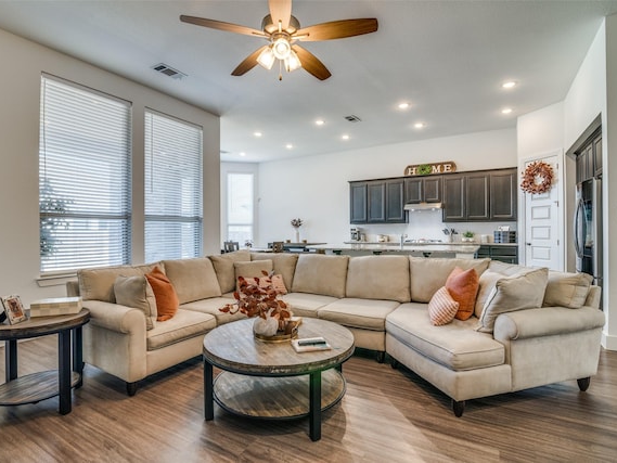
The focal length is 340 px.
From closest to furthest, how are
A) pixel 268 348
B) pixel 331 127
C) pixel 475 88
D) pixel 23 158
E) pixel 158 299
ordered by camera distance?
pixel 268 348
pixel 158 299
pixel 23 158
pixel 475 88
pixel 331 127

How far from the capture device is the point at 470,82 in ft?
14.9

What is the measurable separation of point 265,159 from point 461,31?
6.63m

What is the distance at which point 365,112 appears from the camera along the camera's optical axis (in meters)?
5.65

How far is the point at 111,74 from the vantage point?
420 cm

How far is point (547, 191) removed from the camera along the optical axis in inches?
218

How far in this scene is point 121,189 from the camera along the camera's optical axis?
4419 millimetres

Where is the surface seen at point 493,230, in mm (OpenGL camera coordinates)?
(3704, 23, -6858)

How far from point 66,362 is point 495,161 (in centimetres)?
745

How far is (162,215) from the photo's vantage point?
16.2 feet

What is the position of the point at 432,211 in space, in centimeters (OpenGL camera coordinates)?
(269, 43, -743)

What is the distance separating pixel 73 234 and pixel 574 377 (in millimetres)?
4975

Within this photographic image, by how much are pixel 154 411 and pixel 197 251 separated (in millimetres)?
3593

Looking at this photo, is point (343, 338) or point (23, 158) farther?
point (23, 158)

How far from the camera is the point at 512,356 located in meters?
2.23

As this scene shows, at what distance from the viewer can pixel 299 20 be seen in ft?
10.4

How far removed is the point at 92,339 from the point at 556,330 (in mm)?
3351

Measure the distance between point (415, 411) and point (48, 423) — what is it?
7.55 feet

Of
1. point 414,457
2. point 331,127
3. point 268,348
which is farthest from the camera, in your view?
point 331,127

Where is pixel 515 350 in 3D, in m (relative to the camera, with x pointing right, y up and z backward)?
(1.35, -0.78, -2.23)

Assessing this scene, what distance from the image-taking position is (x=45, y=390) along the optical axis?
2213mm

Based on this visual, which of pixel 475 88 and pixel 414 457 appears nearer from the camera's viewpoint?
pixel 414 457

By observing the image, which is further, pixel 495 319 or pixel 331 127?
pixel 331 127
